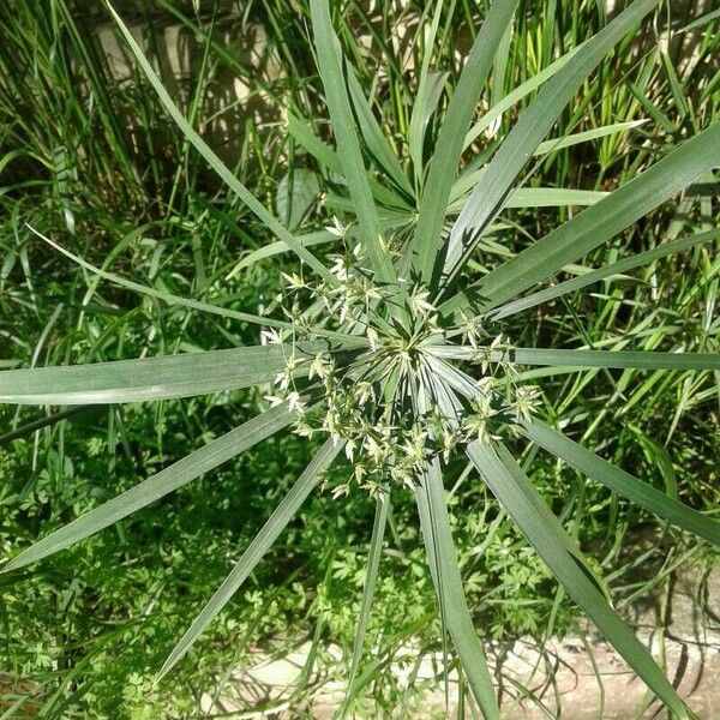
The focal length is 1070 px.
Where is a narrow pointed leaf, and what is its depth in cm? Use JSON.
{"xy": [159, 485], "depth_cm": 38.8}
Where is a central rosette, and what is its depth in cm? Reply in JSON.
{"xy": [393, 376], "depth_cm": 40.2}
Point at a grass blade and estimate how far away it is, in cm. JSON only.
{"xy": [567, 564], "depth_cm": 37.3}
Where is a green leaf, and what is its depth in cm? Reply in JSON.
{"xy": [216, 161], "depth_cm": 37.6}
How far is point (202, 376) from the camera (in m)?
0.384
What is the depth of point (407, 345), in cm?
38.8
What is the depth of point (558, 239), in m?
0.365
